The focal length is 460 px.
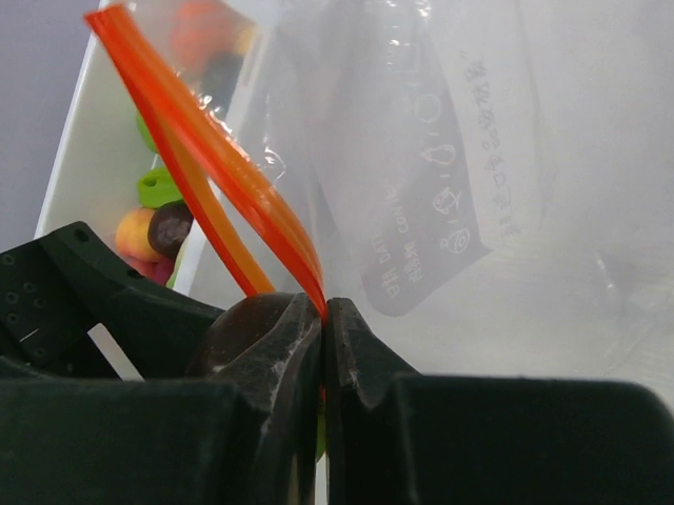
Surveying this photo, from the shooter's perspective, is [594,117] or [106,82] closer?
[594,117]

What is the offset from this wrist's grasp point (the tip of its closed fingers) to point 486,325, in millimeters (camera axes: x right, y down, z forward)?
(120, 39, 204)

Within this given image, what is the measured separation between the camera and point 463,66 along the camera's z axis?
39.0 cm

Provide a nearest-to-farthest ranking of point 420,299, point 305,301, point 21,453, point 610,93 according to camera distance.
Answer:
point 21,453
point 305,301
point 610,93
point 420,299

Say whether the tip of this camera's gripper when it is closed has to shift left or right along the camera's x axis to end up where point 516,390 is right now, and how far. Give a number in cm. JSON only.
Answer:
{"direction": "right", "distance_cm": 1.8}

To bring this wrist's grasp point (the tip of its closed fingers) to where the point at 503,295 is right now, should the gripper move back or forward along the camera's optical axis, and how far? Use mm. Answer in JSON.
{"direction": "forward", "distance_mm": 199}

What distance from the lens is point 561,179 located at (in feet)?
1.094

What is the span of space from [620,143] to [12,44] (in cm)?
67.3

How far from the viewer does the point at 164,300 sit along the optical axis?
0.212m

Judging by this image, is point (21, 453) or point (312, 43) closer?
point (21, 453)

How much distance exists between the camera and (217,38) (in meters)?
0.490

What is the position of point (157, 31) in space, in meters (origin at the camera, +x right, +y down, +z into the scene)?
(-0.208, -0.257, 0.518)

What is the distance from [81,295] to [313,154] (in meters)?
0.234

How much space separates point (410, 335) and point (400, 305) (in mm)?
26

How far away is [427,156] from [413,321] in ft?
0.467

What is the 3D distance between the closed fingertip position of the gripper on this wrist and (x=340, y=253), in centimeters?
24.8

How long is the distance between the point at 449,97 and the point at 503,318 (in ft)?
0.635

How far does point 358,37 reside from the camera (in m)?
0.406

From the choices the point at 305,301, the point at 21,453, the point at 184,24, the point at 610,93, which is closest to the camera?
the point at 21,453

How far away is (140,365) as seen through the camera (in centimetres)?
21.7

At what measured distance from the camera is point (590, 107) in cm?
32.8

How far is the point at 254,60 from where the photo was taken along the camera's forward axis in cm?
32.8

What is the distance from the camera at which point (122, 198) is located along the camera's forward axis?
0.583m

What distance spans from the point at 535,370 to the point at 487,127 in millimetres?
194

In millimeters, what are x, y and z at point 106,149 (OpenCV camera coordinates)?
(-281, -126, 549)

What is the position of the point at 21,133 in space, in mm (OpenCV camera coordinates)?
(-407, -154, 575)

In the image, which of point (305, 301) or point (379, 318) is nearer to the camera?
point (305, 301)
